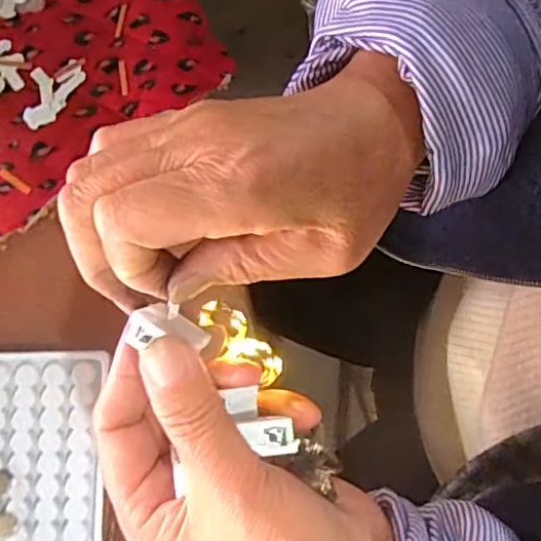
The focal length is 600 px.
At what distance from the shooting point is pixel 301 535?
0.709 ft

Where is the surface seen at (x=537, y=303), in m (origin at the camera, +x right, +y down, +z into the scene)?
(0.132, 0.016, 0.296)

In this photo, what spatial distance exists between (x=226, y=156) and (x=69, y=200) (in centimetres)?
5.8

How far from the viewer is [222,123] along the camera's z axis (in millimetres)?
212

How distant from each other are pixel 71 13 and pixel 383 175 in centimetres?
26.3

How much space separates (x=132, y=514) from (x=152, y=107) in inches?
8.97

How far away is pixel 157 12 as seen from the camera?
37.1 centimetres

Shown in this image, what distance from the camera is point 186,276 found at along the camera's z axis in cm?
22.4

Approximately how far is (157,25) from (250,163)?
221 mm

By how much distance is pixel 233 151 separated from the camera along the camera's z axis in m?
0.20

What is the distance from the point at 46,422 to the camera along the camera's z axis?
0.34 metres

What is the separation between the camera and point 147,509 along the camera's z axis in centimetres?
23.2

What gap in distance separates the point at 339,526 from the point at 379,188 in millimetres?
124

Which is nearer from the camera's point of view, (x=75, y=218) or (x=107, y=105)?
(x=75, y=218)

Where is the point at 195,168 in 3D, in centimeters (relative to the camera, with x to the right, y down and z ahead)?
(-2.5, -3.4, 19.9)

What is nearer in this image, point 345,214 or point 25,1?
point 345,214

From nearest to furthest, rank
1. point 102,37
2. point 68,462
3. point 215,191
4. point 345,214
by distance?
1. point 215,191
2. point 345,214
3. point 68,462
4. point 102,37

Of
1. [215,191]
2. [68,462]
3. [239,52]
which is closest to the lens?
[215,191]

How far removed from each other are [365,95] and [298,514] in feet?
0.52

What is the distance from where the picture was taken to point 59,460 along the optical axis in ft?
1.12

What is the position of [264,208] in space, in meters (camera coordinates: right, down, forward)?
(-0.002, -0.021, 0.199)

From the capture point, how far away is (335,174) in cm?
21.2
